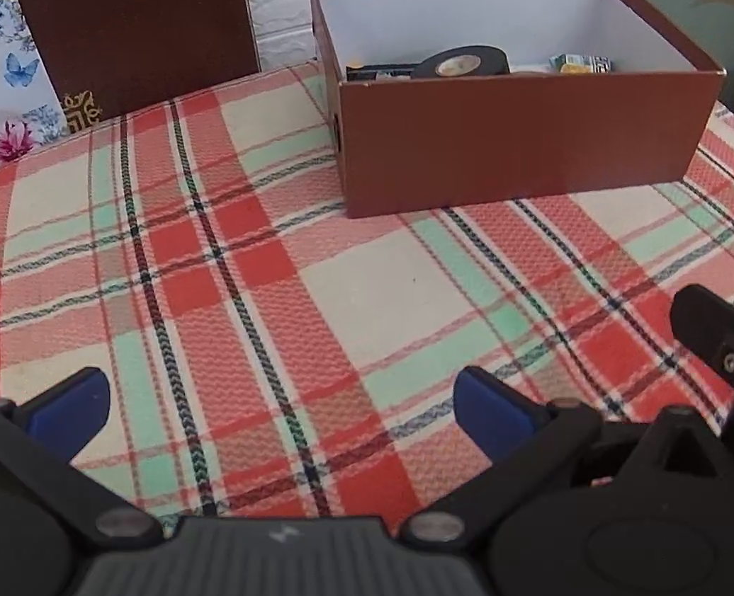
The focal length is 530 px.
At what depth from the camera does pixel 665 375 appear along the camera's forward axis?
0.261 metres

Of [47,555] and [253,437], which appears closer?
[47,555]

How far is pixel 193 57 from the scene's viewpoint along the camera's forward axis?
0.460 metres

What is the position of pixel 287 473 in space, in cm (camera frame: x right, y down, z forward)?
(-3.6, 8.5, 24.3)

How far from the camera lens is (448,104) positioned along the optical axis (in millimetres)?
283

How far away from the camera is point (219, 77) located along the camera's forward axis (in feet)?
1.594

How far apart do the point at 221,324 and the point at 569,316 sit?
0.205m

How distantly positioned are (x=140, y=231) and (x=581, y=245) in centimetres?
30.9

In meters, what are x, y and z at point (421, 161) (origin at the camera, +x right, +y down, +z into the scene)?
(0.035, -0.084, 0.320)

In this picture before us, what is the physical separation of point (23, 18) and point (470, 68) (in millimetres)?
393

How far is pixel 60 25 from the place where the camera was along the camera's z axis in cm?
37.4

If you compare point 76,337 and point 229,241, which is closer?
point 76,337

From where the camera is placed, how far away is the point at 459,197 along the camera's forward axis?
0.353 metres

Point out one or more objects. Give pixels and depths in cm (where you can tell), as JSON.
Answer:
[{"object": "open brown box", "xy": [520, 144], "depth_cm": 31.8}, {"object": "brown box lid", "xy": [123, 9], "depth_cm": 39.4}, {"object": "black tape roll", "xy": [463, 62], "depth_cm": 37.4}, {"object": "small yellow-green packet", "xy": [580, 64]}, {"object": "plaid tablecloth", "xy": [222, 271], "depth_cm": 32.7}]

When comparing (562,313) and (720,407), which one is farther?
(562,313)

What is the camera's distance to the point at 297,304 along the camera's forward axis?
31.1 cm

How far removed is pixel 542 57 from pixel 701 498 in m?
0.496

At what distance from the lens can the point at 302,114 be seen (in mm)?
425
